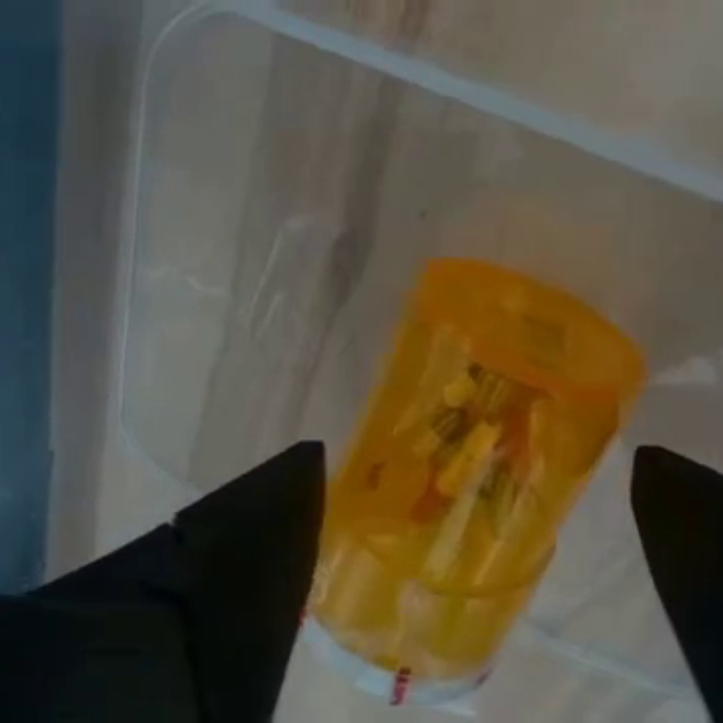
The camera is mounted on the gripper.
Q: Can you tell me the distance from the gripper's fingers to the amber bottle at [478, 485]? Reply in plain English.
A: Straight-line range from the fingertips to the amber bottle at [478, 485]: 0.3 cm.
